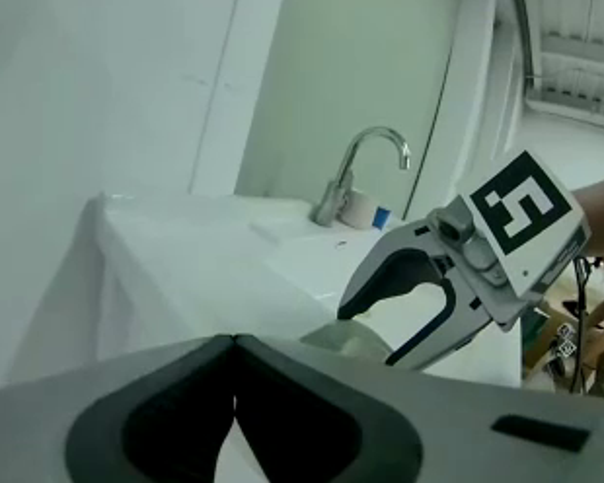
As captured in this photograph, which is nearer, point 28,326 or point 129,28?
point 129,28

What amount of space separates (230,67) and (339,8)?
0.58 m

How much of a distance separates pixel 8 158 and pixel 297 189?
0.76 metres

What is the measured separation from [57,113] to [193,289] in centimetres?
28.8

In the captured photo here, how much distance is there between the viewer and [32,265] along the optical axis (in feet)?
1.05

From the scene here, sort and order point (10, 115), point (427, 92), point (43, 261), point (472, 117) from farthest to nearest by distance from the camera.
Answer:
point (472, 117)
point (427, 92)
point (43, 261)
point (10, 115)

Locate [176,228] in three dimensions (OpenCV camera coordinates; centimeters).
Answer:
(-18.3, -1.5, 40.4)

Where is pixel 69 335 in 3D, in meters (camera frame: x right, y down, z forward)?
(-0.394, 0.185, 0.412)

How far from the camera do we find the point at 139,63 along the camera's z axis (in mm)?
314

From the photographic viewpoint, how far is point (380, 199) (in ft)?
4.71

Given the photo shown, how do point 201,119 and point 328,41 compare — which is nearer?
point 201,119

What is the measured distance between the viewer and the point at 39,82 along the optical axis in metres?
0.23

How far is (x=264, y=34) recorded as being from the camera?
0.44 meters

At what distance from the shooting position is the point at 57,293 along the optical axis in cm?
36.6

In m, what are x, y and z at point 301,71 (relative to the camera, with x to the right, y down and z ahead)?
(0.014, -0.460, 0.724)

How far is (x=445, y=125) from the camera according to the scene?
1739 mm

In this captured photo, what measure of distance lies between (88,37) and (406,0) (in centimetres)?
129.6

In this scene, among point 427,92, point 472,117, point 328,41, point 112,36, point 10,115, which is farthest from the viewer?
point 472,117

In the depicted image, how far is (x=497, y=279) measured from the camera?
0.21 meters

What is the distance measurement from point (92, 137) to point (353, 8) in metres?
0.90

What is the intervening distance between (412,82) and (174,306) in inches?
57.36

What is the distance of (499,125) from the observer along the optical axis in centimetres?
235.0

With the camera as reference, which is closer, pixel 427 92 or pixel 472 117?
pixel 427 92
